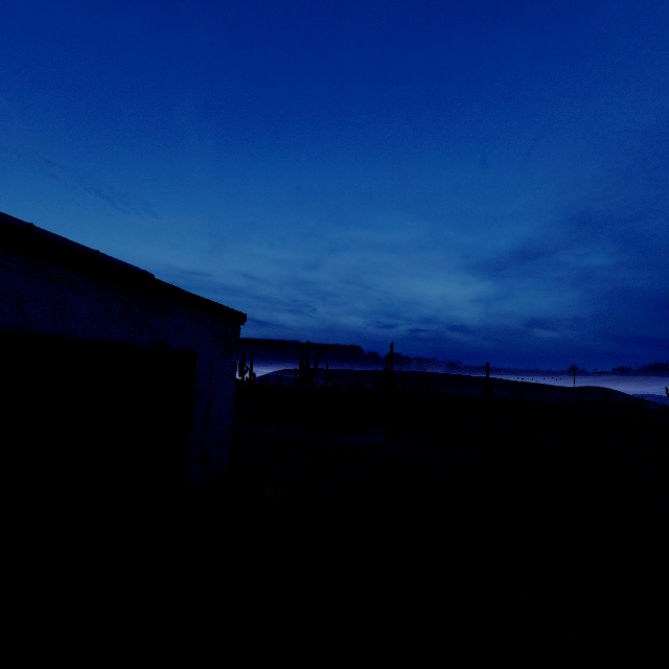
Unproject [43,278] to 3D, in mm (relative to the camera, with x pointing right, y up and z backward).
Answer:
(-3170, 609, -3643)

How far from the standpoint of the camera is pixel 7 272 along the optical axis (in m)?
3.34

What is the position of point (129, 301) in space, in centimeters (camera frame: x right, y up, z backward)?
(-291, 47, -473)

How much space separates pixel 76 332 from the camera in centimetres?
402

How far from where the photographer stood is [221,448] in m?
6.98

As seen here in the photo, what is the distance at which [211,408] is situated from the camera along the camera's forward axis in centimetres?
664

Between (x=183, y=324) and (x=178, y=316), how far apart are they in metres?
0.21

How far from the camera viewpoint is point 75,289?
4.00 m

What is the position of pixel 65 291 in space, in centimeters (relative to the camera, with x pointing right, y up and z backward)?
(-313, 50, -388)

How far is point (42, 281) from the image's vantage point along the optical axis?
3648mm

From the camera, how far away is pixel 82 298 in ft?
13.4

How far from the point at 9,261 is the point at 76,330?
97 cm

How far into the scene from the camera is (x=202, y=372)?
6340 mm

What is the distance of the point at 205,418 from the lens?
254 inches

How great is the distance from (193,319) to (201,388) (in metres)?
1.32
